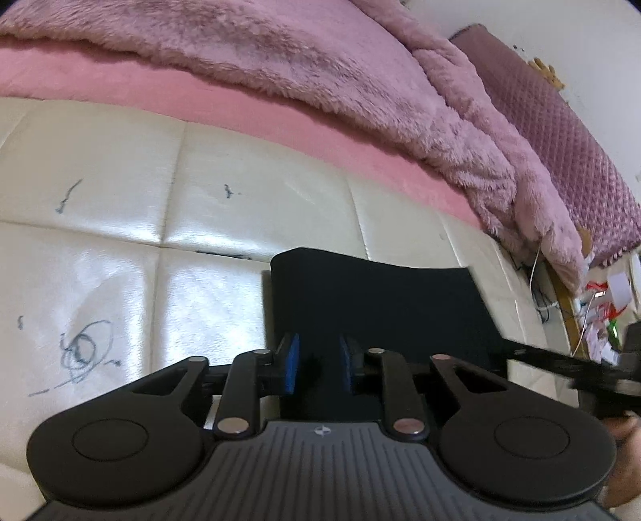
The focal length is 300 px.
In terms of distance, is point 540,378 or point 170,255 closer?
point 170,255

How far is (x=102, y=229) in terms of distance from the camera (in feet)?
0.577

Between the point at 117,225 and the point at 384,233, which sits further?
the point at 384,233

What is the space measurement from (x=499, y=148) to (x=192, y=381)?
28.95 inches

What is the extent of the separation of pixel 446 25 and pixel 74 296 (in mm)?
2608

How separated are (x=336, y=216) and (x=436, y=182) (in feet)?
0.958

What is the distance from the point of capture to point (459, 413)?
0.061 metres

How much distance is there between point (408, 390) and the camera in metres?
0.075

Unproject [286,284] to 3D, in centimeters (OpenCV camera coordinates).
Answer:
(-2.4, 1.2, 21.3)

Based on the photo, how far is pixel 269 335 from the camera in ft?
0.706

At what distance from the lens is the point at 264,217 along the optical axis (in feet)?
0.857

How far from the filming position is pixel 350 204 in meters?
0.335

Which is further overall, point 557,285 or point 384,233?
point 557,285

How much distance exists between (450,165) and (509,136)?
0.883ft

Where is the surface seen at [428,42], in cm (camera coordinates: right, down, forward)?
(45.9, -96.1, 94.2)

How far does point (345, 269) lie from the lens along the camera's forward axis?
0.235 metres

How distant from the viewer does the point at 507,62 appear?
1.292 metres

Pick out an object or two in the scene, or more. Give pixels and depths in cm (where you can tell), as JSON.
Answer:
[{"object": "quilted mauve cushion", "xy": [561, 140], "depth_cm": 105.1}, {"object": "black pants", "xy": [381, 305]}, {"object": "fluffy pink blanket", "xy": [321, 72], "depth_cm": 32.5}, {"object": "pink sheet", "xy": [200, 92], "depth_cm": 27.8}]
